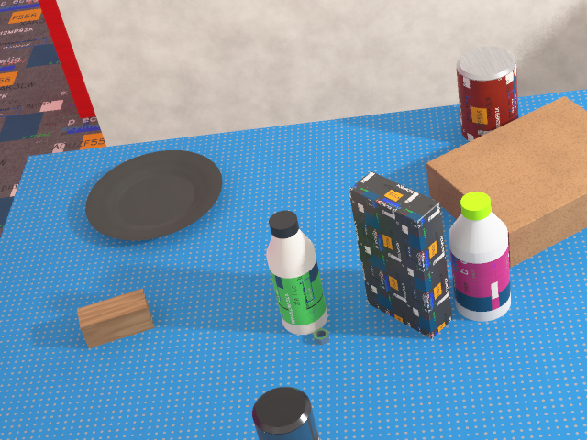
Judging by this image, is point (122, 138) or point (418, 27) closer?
point (418, 27)

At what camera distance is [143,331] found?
1255mm

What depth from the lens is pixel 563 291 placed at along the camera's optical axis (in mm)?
1194

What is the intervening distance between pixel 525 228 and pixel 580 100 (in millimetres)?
318

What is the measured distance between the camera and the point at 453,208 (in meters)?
1.303

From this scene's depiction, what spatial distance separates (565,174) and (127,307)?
1.721 ft

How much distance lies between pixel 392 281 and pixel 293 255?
0.111 metres

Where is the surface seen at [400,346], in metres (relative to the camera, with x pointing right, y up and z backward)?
(0.115, -0.136, -1.172)

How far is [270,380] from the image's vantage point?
1166mm

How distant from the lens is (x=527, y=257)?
4.061 feet

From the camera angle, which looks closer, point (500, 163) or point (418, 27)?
point (500, 163)

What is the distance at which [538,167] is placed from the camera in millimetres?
1275

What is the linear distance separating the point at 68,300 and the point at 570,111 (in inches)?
25.86

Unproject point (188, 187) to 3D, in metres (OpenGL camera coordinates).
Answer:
(-0.139, 0.043, -1.439)

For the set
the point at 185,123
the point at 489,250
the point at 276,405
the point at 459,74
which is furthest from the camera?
the point at 185,123

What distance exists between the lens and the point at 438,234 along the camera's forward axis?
1.101 metres

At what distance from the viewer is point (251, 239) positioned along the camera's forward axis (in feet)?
4.413
